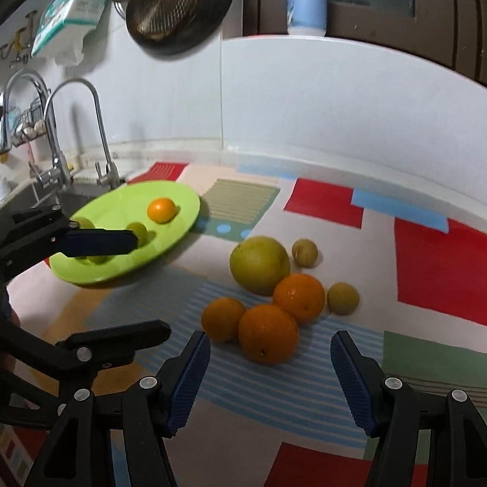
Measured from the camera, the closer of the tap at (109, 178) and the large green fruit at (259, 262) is the large green fruit.
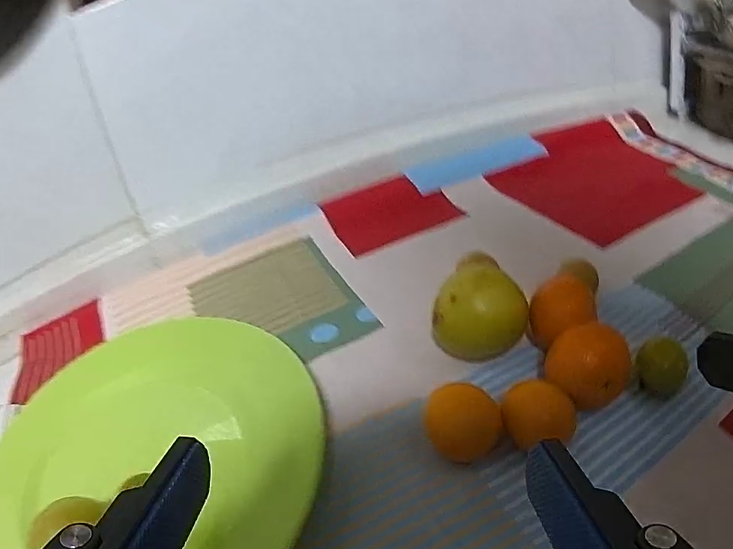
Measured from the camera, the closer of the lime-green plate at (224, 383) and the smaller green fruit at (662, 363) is the smaller green fruit.
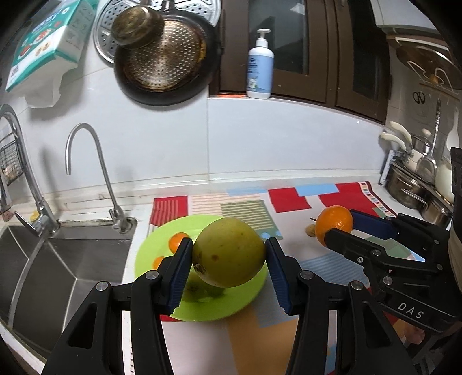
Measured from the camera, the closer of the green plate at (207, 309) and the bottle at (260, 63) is the green plate.
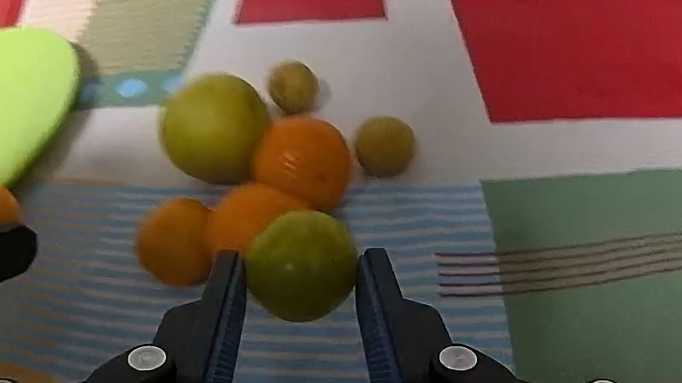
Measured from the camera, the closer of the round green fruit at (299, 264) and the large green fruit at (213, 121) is the round green fruit.
